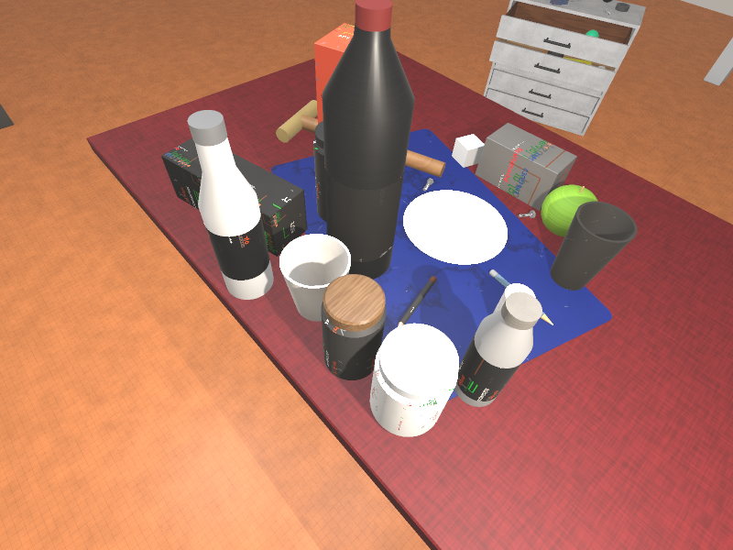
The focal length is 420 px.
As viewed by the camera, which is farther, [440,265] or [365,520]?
[365,520]

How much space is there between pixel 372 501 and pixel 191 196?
2.936 ft

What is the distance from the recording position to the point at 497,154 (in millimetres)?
652

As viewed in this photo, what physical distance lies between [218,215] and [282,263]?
0.277 ft

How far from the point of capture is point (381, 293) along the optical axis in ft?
1.287

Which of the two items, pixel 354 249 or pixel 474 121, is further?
pixel 474 121

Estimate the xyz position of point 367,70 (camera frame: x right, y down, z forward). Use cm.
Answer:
(0.1, -17.3, 35.2)

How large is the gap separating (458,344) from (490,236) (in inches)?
7.32

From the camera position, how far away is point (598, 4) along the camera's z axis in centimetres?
192.8

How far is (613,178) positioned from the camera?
718mm

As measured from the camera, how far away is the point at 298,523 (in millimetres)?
1046

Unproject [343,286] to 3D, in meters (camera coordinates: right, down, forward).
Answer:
(-0.022, 0.011, 0.395)

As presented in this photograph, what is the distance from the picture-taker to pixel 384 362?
36.2cm

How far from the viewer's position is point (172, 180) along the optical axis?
0.603 metres

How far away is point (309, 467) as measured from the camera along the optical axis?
1128 millimetres

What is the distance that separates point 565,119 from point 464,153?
1.829 meters

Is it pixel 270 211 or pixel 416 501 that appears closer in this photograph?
pixel 416 501
